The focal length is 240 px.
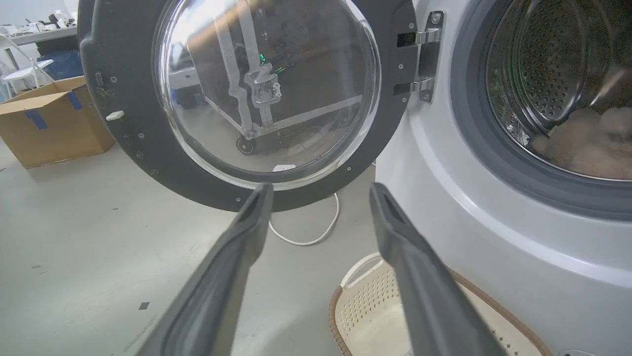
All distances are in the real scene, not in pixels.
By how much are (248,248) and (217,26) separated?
0.301 meters

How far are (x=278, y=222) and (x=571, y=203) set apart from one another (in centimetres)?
69.0

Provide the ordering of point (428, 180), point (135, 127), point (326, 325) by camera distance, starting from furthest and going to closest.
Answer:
point (326, 325), point (428, 180), point (135, 127)

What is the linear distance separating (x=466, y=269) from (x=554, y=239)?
0.575ft

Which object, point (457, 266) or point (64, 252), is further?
point (64, 252)

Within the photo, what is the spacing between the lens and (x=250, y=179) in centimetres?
39.2

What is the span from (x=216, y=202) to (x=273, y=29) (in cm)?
27.8

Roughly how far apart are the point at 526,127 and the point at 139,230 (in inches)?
47.23

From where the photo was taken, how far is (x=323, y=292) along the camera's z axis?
0.586 meters

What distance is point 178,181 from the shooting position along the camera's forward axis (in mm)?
374

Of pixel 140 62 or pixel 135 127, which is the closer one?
pixel 140 62

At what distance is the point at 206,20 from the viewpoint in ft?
0.913

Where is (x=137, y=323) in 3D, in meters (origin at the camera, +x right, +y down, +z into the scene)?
(-0.427, 0.355, 0.564)

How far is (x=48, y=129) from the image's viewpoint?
3.791 ft

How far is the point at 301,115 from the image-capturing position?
1.190 feet

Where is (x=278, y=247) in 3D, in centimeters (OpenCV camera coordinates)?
(-10.7, 21.2, 71.7)

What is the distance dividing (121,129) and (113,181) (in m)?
1.089

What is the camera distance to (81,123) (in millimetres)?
1182

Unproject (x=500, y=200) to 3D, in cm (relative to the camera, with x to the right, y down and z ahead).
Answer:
(30.1, 3.8, 38.1)

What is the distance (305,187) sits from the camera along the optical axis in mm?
429

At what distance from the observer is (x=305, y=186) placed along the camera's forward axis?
0.427 m

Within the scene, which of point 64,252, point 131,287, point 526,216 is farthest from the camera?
point 64,252

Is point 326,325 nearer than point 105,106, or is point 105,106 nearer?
point 105,106
